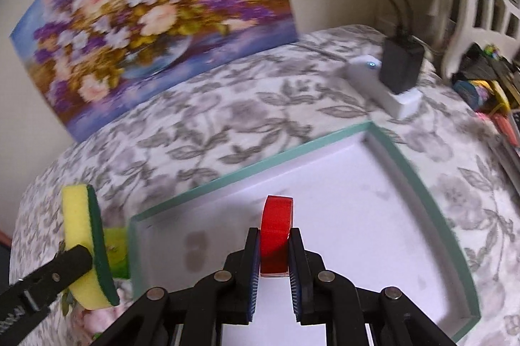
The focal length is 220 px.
<question>Which is the more distant of the red tape roll and the white power strip?</question>
<answer>white power strip</answer>
<question>Where along the depth axis is the tray, counting from the camera? (Unit: centimeters) Roughly is fine. Just the number.</question>
<answer>22</answer>
